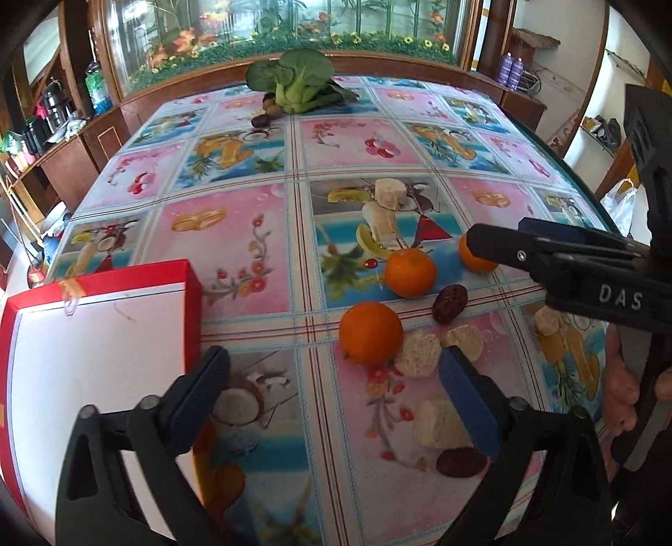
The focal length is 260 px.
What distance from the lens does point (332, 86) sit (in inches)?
11.44

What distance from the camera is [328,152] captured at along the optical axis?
9.73 inches

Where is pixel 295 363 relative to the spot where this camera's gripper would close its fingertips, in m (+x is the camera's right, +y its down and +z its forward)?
(-0.020, 0.013, 0.004)

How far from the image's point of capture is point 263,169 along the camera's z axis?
229mm

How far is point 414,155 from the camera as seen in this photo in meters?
0.252

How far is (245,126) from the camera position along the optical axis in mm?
290

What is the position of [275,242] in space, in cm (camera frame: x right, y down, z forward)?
(-4.1, -2.4, 18.0)

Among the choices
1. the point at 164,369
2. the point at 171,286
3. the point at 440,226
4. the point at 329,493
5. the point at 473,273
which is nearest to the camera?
the point at 329,493

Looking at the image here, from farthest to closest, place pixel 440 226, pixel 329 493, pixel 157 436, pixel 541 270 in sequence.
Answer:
pixel 440 226 > pixel 329 493 > pixel 541 270 > pixel 157 436

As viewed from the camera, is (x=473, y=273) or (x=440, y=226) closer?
(x=473, y=273)

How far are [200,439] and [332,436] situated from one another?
0.066m

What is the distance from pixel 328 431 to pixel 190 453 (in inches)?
3.01

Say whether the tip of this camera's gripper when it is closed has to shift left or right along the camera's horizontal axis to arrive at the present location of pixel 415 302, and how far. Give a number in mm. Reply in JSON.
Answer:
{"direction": "right", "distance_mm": 52}

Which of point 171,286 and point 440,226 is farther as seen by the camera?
point 440,226

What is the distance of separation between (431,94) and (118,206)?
0.545 m

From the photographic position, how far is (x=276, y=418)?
11.7cm

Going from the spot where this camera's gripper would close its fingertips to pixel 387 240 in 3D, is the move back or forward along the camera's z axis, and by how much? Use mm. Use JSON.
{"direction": "forward", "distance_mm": 53}

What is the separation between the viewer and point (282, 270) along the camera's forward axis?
16.7 centimetres

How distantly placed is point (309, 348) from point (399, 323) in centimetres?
5.1

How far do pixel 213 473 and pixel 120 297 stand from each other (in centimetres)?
13.6

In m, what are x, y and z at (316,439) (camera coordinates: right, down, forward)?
(-0.008, 0.082, 0.112)

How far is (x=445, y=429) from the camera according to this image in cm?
10.4

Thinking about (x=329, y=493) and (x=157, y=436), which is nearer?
(x=157, y=436)

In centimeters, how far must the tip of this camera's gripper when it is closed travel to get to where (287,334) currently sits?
2.9

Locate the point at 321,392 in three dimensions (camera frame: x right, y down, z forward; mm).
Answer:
(-6, 61, 126)

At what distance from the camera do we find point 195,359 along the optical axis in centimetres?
12.1

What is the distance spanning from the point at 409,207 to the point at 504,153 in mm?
245
